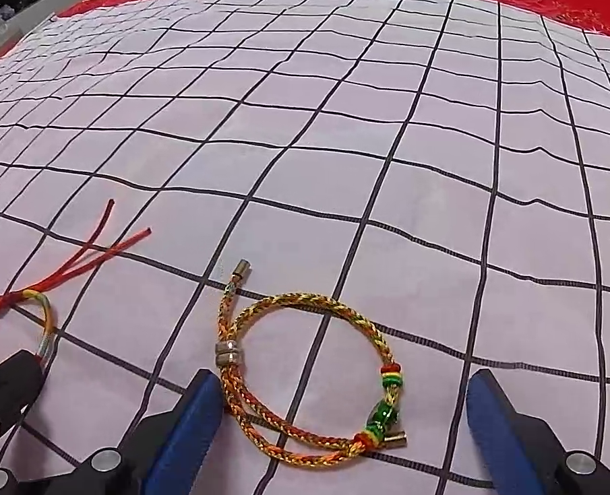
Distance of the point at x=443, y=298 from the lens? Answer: The camera is 12.8 centimeters from the point at x=443, y=298.
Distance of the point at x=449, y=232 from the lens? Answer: The camera is 14.7 centimeters from the point at x=449, y=232.
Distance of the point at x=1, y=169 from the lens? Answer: The camera is 21.9 centimeters from the point at x=1, y=169.
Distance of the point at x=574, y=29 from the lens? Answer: The camera is 31.3 centimeters from the point at x=574, y=29.
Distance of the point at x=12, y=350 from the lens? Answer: The camera is 13.1 centimeters from the point at x=12, y=350.
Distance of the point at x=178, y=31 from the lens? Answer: The camera is 33.0 centimeters from the point at x=178, y=31.
